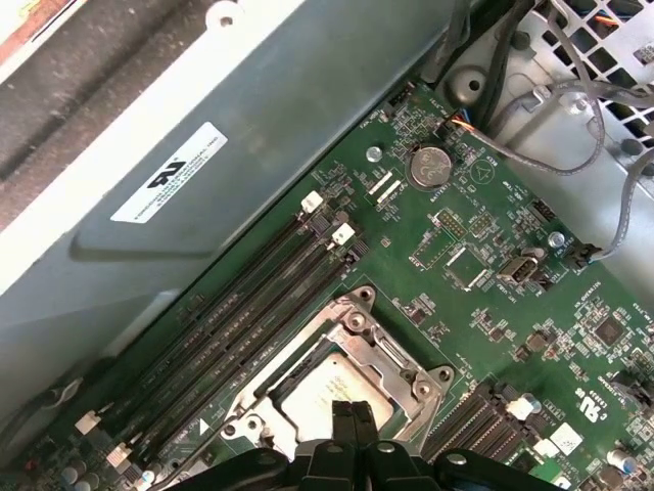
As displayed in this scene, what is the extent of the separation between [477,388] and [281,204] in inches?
5.22

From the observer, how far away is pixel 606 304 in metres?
0.202

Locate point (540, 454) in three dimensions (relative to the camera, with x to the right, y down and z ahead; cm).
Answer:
(9.7, 9.3, 18.2)

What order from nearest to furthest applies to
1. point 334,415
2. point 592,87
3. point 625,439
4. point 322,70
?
1. point 322,70
2. point 334,415
3. point 592,87
4. point 625,439

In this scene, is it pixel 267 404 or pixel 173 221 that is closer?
pixel 173 221

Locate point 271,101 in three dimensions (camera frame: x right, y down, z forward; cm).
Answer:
(-1.4, -3.8, 10.3)

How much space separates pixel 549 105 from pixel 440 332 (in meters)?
0.137

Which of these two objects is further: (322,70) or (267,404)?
(267,404)

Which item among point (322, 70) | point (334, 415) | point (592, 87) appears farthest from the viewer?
point (592, 87)

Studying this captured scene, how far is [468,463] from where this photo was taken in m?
0.102

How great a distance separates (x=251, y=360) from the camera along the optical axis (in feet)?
0.639

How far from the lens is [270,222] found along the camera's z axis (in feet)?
0.654

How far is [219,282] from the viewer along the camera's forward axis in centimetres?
20.0

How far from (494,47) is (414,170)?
0.091 m

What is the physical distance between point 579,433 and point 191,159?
22.2cm

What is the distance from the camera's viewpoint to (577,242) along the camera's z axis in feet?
0.662

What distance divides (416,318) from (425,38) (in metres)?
0.131

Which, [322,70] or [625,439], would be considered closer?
[322,70]

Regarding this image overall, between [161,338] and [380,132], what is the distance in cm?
14.9

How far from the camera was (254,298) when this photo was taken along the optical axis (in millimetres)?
194

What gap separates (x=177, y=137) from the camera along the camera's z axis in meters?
0.080

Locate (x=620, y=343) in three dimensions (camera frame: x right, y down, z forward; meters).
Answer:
(0.148, 0.047, 0.201)

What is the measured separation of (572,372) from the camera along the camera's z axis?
0.201 meters
